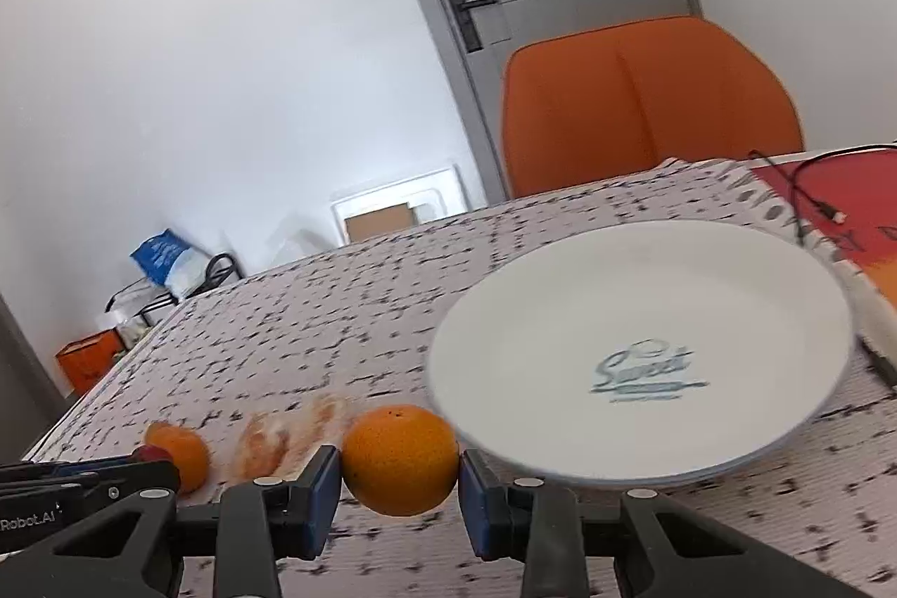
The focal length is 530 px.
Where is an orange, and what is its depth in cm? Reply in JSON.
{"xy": [401, 451], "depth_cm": 12.9}
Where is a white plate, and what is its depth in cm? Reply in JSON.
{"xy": [655, 352], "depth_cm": 24.5}
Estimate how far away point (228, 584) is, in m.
0.06
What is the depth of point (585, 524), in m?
0.09
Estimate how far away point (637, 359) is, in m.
0.25
